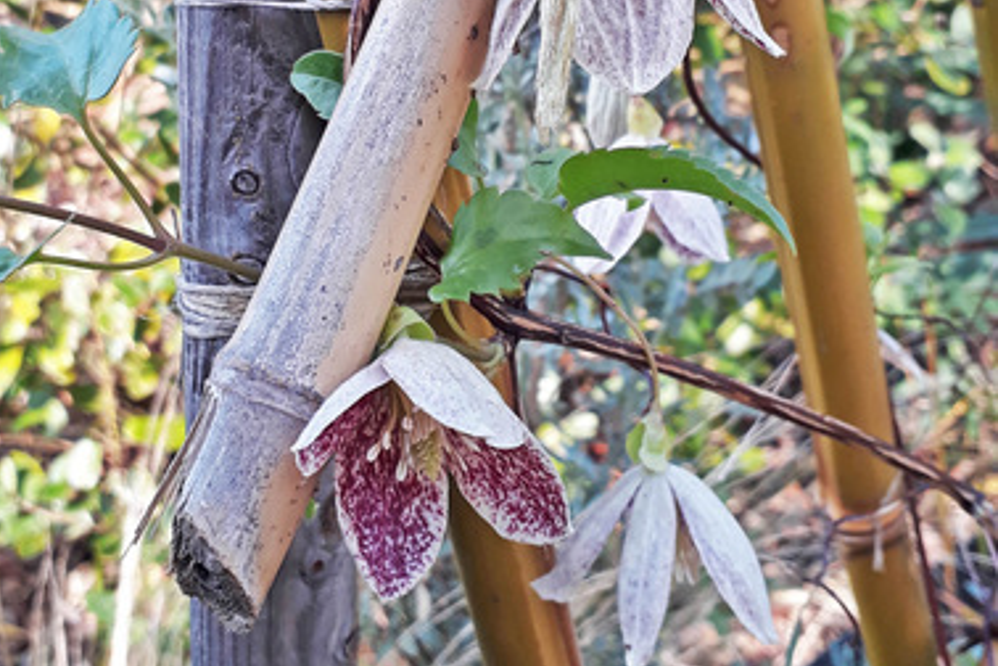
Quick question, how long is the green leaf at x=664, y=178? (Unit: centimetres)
4.4 cm
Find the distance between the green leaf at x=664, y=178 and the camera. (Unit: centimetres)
34.9 cm
